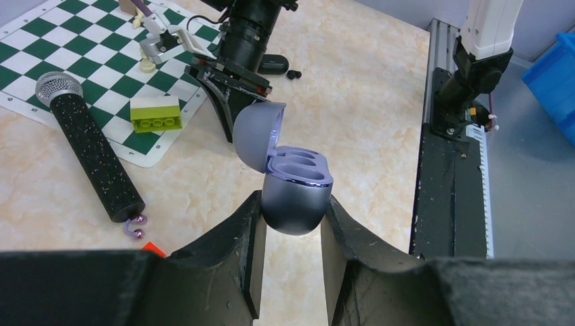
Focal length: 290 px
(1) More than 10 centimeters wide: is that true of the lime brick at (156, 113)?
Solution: No
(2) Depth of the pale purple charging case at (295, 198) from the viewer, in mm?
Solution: 107 millimeters
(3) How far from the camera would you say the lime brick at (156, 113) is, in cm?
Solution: 40.4 centimeters
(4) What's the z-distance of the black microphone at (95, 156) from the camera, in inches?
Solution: 13.8 inches
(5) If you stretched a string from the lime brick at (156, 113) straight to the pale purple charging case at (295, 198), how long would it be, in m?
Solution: 0.362 meters
